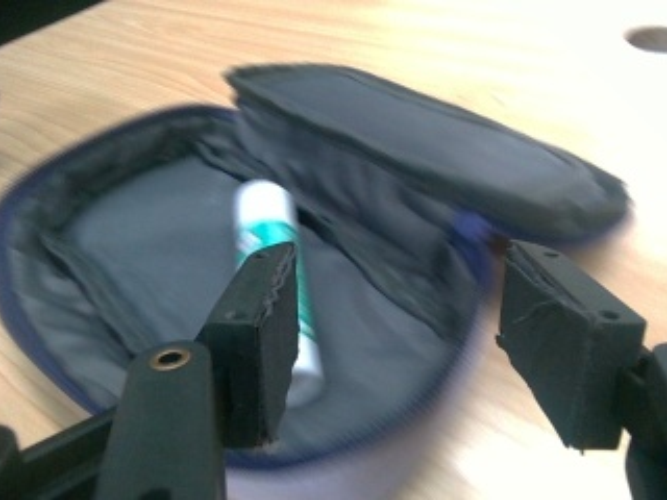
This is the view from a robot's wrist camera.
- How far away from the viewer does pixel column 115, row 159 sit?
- ~25.1 centimeters.
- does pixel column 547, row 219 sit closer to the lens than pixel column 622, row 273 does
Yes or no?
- Yes.
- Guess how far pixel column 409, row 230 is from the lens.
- ~18.4 centimeters.
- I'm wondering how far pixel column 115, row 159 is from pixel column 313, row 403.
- ~17.7 centimeters.
